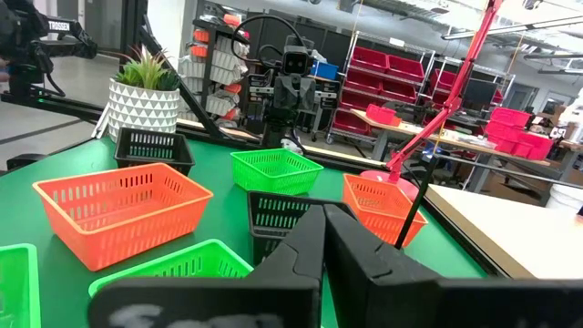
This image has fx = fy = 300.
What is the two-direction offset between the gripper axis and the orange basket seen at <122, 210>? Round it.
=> 23 centimetres left, 13 centimetres down
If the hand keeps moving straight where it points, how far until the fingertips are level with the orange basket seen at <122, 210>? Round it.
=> 24 centimetres
